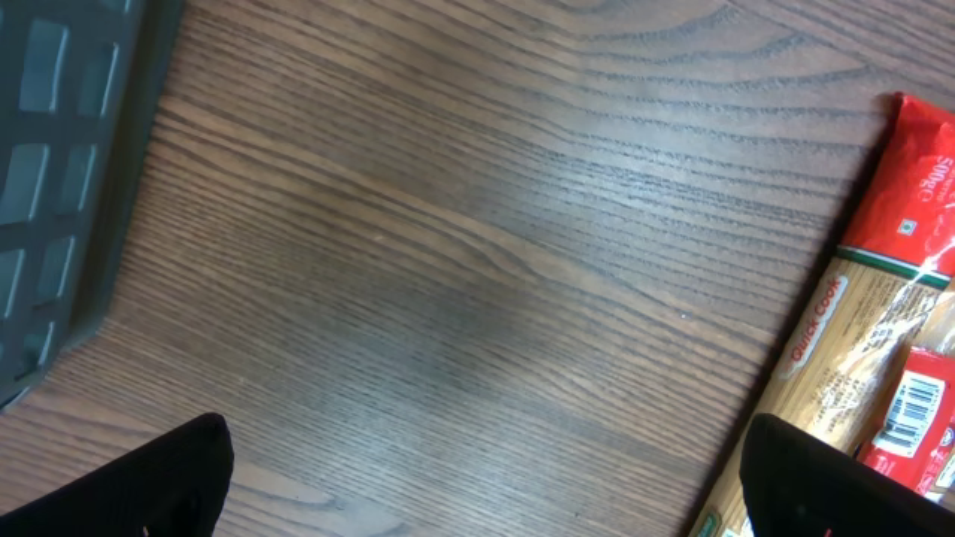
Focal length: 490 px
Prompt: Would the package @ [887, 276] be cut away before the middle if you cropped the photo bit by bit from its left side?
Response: no

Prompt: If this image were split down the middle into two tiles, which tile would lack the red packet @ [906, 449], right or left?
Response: left

